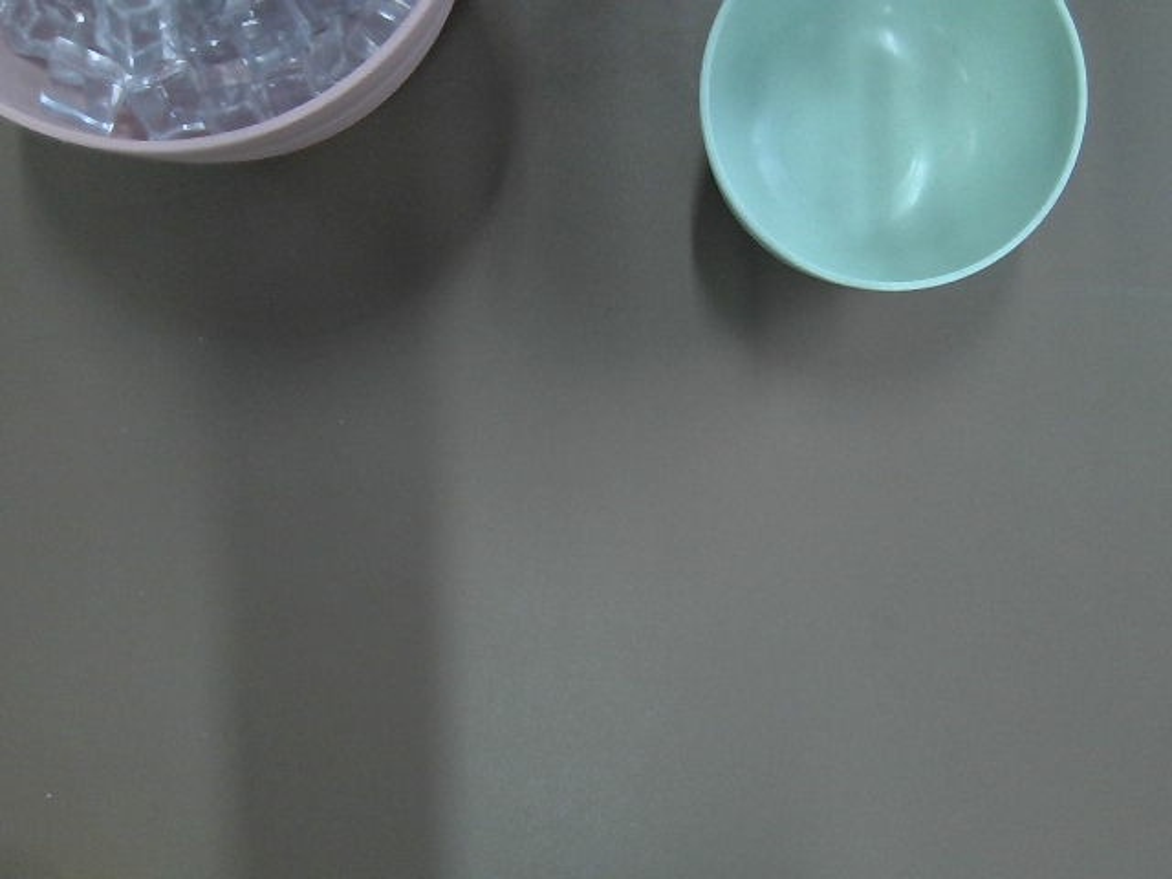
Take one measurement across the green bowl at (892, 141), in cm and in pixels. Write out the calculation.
Actual span ≈ 13.2 cm
Opposite edges: (705, 145), (1079, 145)
Span in pixels = 1079 − 705 = 374 px
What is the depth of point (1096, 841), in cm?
36.5
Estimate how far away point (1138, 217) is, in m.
0.357
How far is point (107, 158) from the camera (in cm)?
34.9
